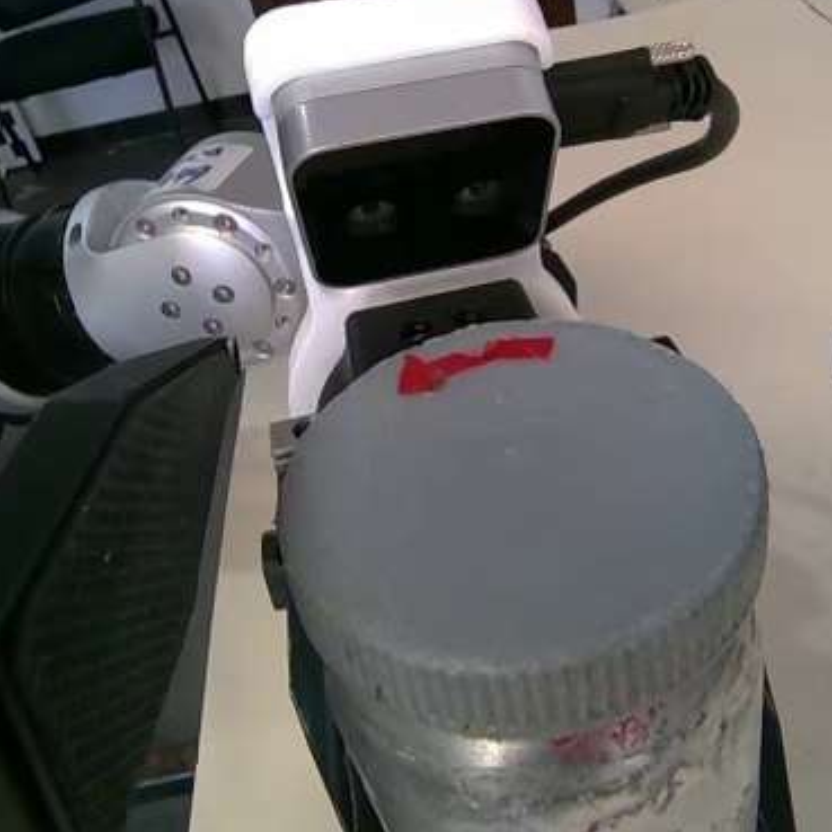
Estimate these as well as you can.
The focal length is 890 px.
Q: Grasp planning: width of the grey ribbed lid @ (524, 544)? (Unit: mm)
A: It's about 43 millimetres across.
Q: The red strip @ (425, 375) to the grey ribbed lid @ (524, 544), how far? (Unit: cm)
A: approx 2.5 centimetres
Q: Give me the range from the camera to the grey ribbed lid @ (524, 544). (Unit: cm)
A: 7.6 centimetres, roughly.
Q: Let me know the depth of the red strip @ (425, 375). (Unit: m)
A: The red strip @ (425, 375) sits about 0.095 metres away.
